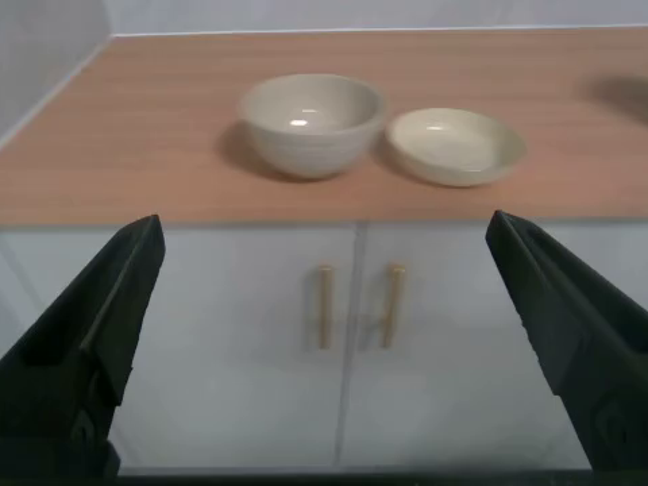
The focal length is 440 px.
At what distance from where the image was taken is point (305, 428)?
2.123 ft

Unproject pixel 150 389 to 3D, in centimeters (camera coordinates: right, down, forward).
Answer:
(-23.0, 19.3, 55.6)

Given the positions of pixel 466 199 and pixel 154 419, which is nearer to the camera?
pixel 466 199

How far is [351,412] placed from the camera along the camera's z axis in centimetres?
61.6

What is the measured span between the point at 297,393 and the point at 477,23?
0.653m

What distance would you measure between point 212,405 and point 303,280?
0.925 feet

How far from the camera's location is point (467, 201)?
37.2 cm

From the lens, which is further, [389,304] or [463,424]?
[463,424]

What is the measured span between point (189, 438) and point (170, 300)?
0.335 metres

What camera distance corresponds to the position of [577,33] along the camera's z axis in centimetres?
74.0

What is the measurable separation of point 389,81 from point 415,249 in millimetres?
248

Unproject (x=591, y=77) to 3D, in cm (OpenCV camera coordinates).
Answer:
(34.8, -21.6, 59.6)

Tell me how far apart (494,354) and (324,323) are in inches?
8.48

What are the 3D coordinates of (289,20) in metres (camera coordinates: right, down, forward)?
(-0.060, -0.366, 0.725)

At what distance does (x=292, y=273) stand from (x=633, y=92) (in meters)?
0.482

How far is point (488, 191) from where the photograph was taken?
38.0 centimetres

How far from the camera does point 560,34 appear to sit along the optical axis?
735mm

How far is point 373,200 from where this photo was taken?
0.371m

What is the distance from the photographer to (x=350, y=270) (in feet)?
1.386

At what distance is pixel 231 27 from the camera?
0.725 meters

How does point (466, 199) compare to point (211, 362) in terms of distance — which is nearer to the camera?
point (466, 199)
